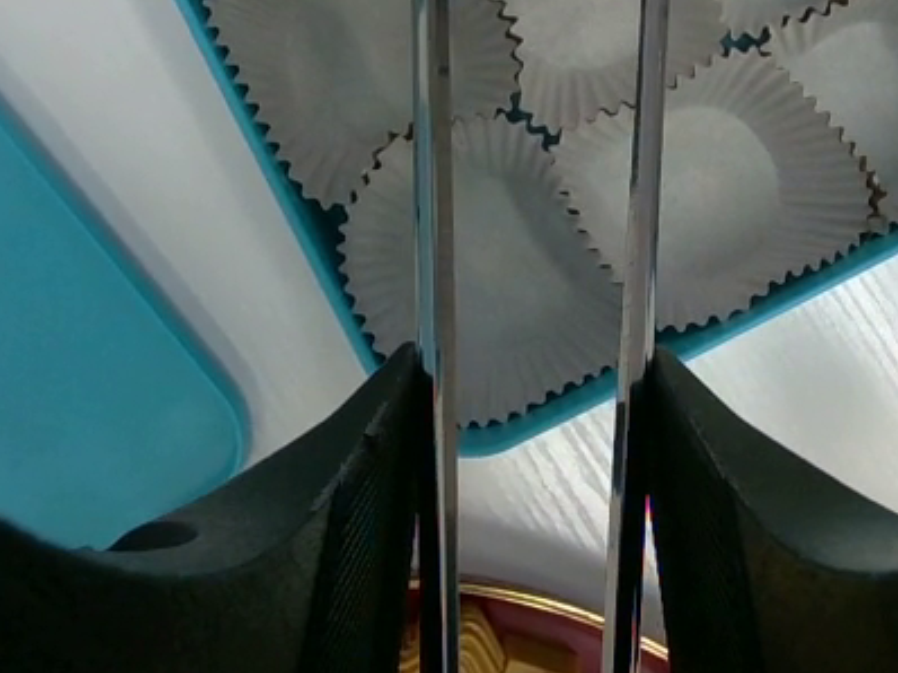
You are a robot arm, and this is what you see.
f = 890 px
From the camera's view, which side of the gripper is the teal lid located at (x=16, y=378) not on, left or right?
Right.
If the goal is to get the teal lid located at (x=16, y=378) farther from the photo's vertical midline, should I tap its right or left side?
Right.
